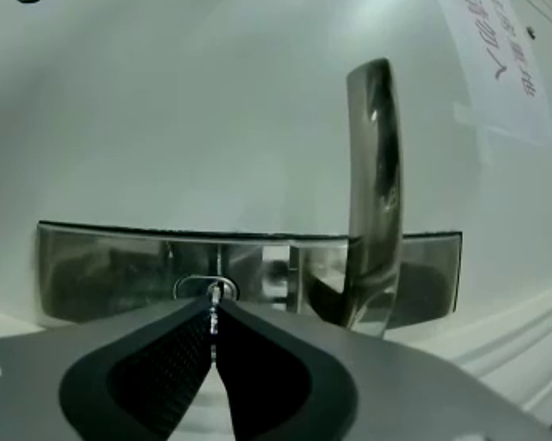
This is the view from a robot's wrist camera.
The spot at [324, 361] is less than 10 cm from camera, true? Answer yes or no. Yes
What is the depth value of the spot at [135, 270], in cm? ~14.5 cm
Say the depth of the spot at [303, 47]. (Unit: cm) ~16.5 cm
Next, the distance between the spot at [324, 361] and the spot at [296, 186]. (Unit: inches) ~4.8 in
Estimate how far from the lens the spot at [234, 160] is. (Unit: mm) ~162 mm
